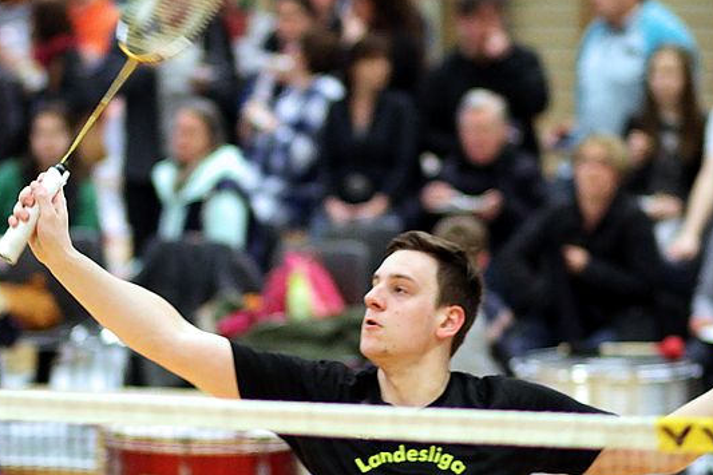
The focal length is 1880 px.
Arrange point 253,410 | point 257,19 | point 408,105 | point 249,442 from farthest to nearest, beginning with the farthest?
point 257,19
point 408,105
point 249,442
point 253,410

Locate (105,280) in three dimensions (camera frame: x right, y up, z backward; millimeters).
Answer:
(-666, -113, -4958)

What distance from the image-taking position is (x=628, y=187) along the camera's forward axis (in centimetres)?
1126

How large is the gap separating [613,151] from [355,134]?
2.14m

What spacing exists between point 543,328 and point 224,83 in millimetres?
4001

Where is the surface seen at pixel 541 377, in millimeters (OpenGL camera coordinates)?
(951, -725, -9716)

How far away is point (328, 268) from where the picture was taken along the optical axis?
11.3 metres

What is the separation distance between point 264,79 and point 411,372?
8.36 meters

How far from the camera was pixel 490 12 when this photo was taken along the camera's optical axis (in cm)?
1227

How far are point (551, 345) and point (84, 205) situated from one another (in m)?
3.43

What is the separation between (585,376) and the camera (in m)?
9.61

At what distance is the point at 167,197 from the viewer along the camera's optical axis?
12.2 metres

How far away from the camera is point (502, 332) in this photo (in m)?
10.8

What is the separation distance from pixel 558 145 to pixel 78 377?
4132mm

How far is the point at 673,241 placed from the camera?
1124 cm

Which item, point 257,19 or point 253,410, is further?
point 257,19

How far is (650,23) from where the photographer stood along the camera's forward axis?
40.7 feet

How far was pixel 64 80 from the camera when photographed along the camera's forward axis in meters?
13.6

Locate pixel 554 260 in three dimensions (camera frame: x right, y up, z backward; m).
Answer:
(1.12, -0.13, -10.67)

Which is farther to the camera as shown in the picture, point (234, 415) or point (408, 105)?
point (408, 105)

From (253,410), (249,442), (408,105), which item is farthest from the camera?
(408,105)

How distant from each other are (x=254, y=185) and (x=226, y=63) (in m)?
1.91

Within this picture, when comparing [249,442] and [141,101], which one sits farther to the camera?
[141,101]
